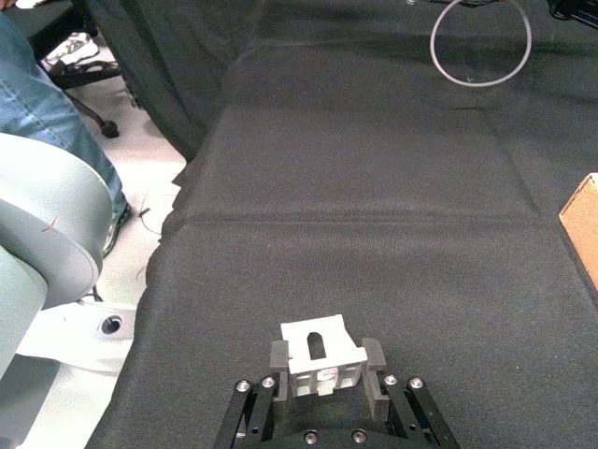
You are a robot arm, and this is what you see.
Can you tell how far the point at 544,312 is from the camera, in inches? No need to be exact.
approx. 8 in
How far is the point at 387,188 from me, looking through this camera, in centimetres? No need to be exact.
approx. 28 cm
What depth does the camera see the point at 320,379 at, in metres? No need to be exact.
approx. 0.15 m
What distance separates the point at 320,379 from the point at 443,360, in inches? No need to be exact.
approx. 3 in
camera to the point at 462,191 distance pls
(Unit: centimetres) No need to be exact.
approx. 27 cm
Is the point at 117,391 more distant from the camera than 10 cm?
yes
